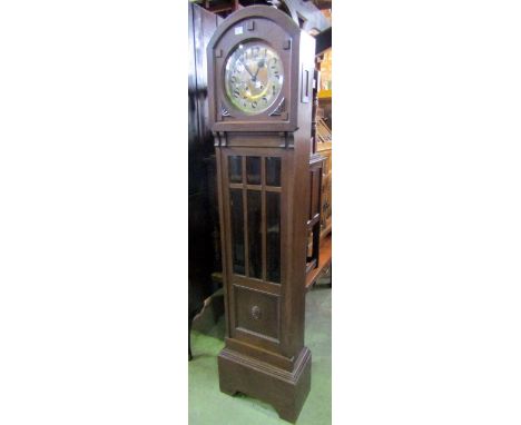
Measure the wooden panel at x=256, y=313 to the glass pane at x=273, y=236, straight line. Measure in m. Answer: Close to 0.404 m.
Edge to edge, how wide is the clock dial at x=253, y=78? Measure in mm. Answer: 285 mm or so.
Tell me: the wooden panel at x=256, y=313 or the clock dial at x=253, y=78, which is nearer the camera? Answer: The clock dial is in front.
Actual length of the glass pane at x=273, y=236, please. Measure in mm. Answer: Looks like 393 mm.
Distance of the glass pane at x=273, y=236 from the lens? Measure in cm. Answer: Maybe 196.7 cm.
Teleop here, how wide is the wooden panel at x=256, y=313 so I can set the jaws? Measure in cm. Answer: Roughly 23.7 cm.
